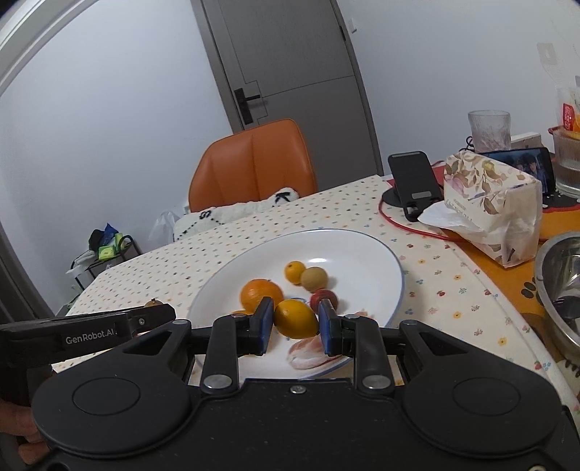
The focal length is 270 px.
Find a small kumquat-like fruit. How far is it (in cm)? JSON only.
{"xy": [294, 272], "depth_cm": 28.7}
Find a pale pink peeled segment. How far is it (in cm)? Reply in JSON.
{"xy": [306, 353], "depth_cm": 18.6}
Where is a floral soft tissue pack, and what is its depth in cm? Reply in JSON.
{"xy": [493, 203], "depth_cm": 20.5}
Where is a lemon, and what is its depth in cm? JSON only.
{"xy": [295, 319], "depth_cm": 12.2}
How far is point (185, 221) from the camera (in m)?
0.854
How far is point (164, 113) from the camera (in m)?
1.456
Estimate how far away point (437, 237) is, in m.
0.295
